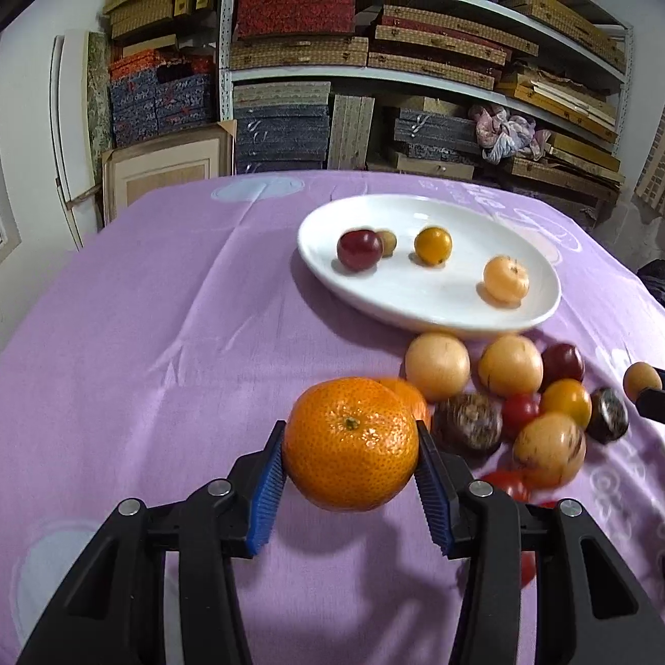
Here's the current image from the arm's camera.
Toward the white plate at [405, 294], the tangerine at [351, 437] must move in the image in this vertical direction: up.
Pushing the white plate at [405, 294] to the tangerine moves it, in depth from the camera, closer
